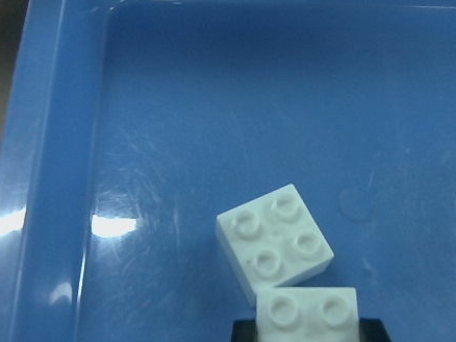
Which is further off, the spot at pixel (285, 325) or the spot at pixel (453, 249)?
spot at pixel (453, 249)

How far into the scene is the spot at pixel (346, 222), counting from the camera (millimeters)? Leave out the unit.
197

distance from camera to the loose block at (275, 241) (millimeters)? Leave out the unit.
173

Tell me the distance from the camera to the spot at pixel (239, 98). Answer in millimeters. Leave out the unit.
225

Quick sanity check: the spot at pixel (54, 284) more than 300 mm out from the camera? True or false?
False.

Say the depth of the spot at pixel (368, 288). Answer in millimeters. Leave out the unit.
184

